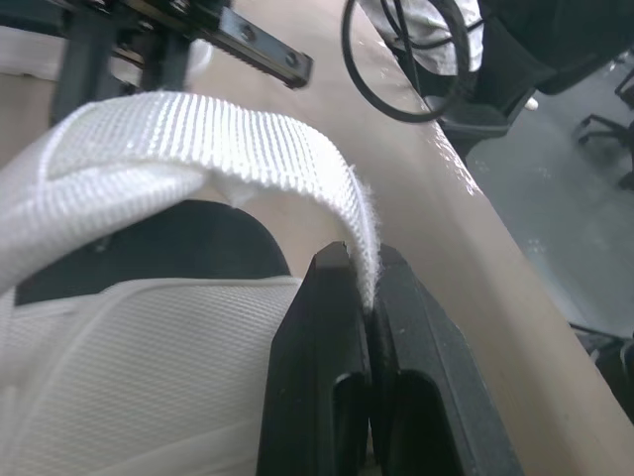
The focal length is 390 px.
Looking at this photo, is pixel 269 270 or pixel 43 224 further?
pixel 269 270

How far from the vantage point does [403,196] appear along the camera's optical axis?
0.260 m

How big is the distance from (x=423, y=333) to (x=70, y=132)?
69 millimetres

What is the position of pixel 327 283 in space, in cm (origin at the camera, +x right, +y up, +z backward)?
(0.1, -0.9, -7.1)

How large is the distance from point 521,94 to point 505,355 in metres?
0.829

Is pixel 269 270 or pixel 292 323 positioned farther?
pixel 269 270

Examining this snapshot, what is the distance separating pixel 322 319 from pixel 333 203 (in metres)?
0.020

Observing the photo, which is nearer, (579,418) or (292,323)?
(292,323)

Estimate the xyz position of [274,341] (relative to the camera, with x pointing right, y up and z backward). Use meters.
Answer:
(-0.008, -0.018, -0.066)

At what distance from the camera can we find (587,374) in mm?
219

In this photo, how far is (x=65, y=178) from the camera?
6.2 cm

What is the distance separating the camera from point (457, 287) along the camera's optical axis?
226 millimetres

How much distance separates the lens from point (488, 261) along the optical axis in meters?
0.249

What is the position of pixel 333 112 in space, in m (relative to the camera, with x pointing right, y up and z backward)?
(0.010, 0.093, -0.294)

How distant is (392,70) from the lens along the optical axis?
36.4 centimetres

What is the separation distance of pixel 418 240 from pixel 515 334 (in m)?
0.076

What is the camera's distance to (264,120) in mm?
72

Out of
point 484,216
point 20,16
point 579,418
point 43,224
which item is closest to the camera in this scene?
point 43,224

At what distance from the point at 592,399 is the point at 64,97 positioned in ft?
0.906

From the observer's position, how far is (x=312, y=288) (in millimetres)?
71

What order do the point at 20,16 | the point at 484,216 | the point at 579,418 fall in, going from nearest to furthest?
the point at 20,16 < the point at 579,418 < the point at 484,216

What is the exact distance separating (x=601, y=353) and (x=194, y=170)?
0.338 meters

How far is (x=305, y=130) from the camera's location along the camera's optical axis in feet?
0.244
